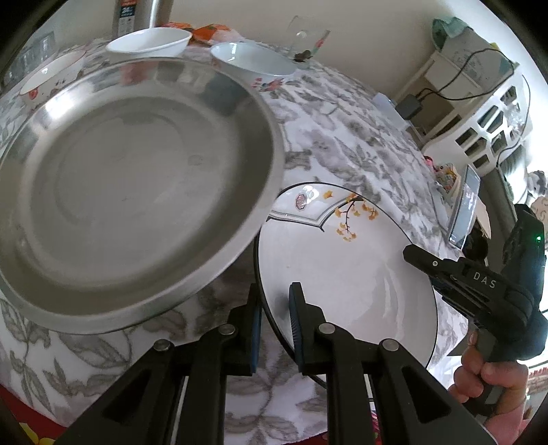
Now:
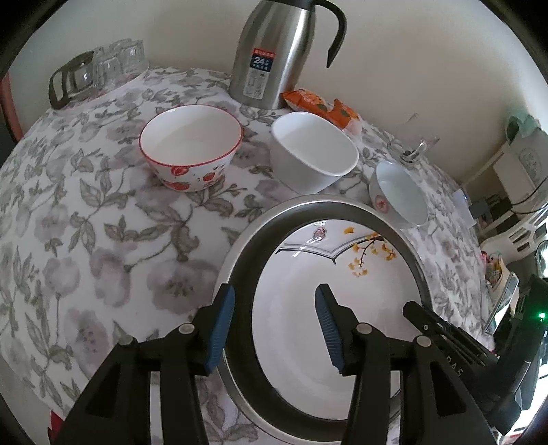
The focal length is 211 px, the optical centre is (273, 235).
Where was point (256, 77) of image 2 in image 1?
[124, 23]
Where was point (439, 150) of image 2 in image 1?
[353, 62]
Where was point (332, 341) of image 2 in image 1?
on the gripper
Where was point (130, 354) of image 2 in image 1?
on the gripper
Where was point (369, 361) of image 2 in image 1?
on the gripper
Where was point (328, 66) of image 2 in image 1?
out of view
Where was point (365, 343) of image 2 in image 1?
on the gripper
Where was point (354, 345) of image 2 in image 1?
on the gripper
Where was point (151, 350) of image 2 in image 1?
on the gripper
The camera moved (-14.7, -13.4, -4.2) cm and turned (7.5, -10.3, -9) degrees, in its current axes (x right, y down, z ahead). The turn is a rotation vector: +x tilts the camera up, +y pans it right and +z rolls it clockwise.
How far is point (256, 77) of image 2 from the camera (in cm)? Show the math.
Same point in image 1: (124, 23)
Lens distortion: too large to triangulate
Estimated depth ≈ 28.2 cm
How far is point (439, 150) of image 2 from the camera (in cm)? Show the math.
Same point in image 1: (353, 62)
Lens distortion: too large to triangulate
Estimated depth ≈ 47.9 cm
